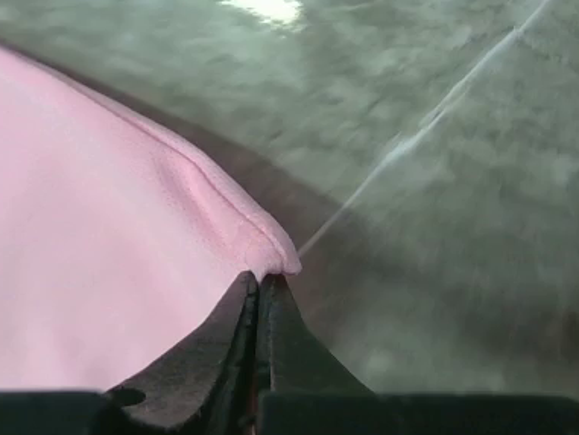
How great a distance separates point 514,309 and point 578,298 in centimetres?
1.8

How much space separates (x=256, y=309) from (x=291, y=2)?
0.299 feet

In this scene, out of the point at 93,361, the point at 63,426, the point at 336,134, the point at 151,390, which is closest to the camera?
the point at 63,426

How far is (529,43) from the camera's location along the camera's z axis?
0.511 feet

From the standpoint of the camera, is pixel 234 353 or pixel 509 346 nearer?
pixel 234 353

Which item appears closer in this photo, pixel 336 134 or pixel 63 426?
pixel 63 426

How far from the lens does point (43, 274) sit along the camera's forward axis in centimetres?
19.9

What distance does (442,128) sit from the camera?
0.166 metres

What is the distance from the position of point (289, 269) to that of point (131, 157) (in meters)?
0.058

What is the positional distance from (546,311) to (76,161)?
0.147 metres

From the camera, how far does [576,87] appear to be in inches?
6.15

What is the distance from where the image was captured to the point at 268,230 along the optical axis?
0.176 m

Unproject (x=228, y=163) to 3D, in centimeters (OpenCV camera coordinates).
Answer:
(-1.8, -1.6, 18.1)

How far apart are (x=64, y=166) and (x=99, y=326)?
0.055 metres

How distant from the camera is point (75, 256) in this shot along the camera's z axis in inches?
7.63

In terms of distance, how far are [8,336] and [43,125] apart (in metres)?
0.079

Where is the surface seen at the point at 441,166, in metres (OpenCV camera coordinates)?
(0.043, -0.014, 0.169)

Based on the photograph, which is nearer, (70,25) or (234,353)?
(234,353)

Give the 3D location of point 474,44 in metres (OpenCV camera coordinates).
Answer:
(0.049, -0.046, 0.159)

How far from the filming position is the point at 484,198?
6.63 inches

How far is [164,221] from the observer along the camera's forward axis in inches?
7.12

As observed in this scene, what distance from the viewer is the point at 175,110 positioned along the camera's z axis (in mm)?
180

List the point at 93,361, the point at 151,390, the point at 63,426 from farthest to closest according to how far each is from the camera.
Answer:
1. the point at 93,361
2. the point at 151,390
3. the point at 63,426
